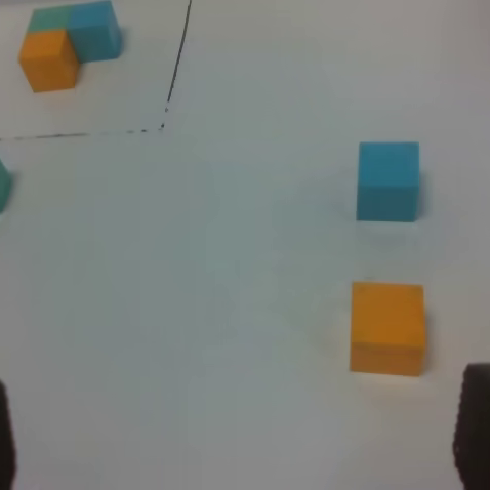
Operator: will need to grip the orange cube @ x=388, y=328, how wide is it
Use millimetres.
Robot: 41 mm
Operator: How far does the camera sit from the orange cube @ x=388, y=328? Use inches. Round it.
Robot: 14 in
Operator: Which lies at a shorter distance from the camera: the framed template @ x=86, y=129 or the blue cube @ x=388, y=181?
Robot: The blue cube
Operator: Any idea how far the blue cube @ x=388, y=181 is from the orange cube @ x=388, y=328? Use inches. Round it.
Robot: 4 in
